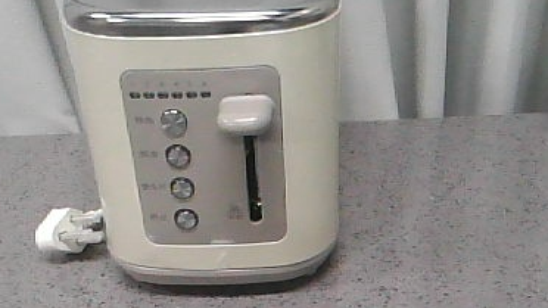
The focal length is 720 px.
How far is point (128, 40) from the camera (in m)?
0.36
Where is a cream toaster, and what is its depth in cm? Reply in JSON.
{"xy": [202, 27], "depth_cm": 35.8}
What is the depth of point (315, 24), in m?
0.37
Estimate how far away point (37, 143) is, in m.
0.65
